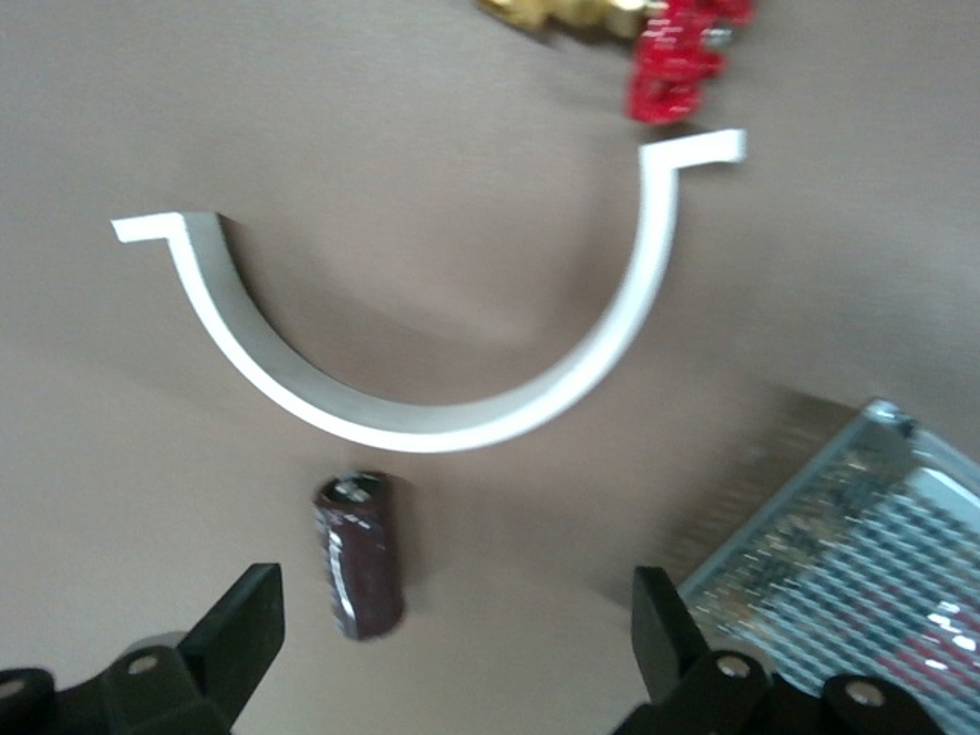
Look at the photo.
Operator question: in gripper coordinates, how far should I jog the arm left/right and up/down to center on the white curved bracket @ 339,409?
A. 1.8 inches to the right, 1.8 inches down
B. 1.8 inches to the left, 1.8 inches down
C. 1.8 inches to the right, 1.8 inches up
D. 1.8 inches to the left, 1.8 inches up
D
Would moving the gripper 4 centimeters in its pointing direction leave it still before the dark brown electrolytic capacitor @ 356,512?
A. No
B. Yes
B
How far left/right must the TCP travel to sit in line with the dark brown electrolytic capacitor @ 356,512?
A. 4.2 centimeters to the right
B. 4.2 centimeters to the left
B
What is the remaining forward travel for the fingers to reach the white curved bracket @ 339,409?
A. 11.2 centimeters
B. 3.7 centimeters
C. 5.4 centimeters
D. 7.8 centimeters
C
